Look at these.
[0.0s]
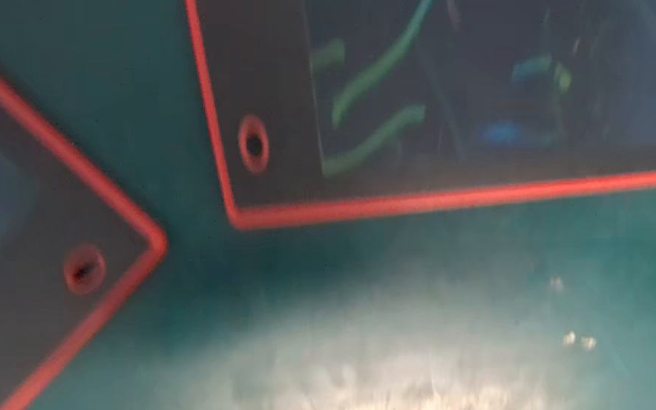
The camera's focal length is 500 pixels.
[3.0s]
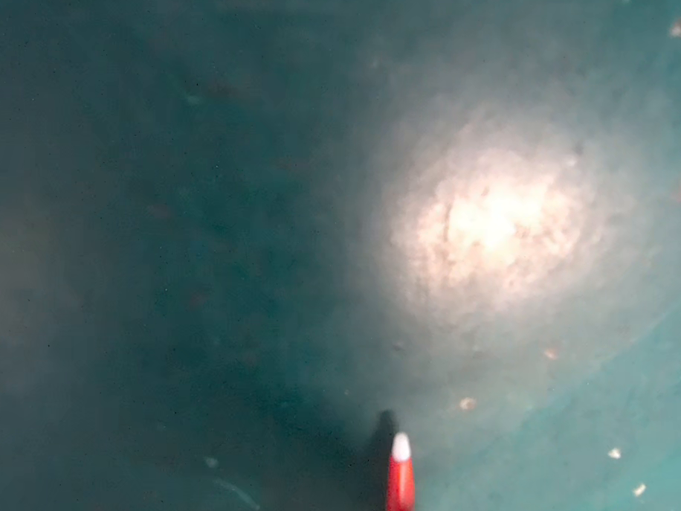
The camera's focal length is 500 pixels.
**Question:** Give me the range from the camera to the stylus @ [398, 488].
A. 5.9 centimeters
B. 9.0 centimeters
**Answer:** B. 9.0 centimeters

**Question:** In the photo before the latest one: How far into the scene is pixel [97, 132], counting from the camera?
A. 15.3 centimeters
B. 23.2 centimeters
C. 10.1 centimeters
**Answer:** A. 15.3 centimeters

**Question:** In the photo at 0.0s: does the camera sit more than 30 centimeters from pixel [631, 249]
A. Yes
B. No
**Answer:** B. No

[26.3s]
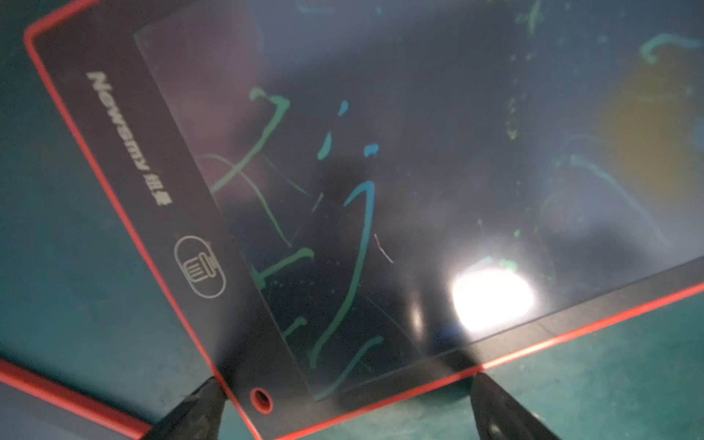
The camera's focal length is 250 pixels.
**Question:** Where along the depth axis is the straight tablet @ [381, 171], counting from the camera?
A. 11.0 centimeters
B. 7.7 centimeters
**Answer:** B. 7.7 centimeters

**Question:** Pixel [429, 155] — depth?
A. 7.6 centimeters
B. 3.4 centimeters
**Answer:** A. 7.6 centimeters

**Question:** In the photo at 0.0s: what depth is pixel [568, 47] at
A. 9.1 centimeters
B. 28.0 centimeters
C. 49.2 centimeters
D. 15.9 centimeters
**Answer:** D. 15.9 centimeters

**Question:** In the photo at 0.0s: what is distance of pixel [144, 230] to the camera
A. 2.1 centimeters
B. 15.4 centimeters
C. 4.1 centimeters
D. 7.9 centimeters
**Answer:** B. 15.4 centimeters

